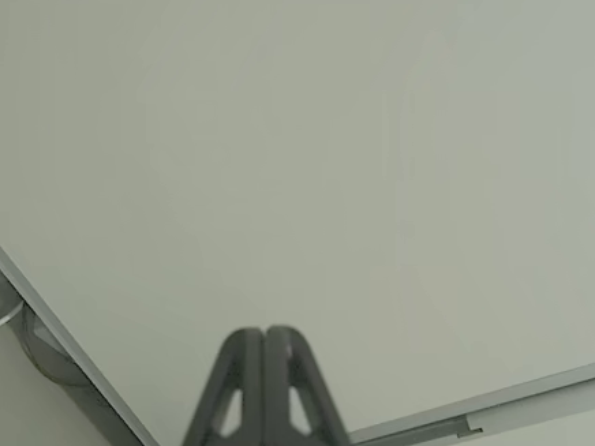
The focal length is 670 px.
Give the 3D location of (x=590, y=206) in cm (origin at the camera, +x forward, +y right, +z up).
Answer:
(72.3, 31.4, 1.7)

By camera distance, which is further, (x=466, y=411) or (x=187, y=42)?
(x=466, y=411)

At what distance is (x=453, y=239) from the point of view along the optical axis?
0.75 metres

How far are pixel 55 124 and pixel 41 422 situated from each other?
383 mm

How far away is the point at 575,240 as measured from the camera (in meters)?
0.74

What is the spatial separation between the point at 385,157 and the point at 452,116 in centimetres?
7.7

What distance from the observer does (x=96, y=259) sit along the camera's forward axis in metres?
0.77

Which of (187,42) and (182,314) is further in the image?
(182,314)

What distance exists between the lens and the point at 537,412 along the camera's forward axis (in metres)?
0.87

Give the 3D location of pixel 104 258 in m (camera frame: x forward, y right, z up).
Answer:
(0.773, -0.222, -0.042)

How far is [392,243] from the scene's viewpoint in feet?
2.47

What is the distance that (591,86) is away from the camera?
665 mm

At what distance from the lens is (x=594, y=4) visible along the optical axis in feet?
2.07

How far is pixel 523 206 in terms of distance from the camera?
728mm

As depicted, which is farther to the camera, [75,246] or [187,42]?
[75,246]

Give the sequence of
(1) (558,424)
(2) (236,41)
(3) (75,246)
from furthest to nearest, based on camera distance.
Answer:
(1) (558,424) > (3) (75,246) > (2) (236,41)

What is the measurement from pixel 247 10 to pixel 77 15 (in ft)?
0.53

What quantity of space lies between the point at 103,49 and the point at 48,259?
0.26 m

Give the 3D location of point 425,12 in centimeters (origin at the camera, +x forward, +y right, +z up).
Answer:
(63.9, 11.8, 19.1)

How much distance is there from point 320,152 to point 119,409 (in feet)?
1.51

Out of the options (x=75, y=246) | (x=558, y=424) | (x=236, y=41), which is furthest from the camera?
(x=558, y=424)

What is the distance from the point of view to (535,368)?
0.83 meters

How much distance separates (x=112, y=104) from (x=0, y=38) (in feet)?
0.39
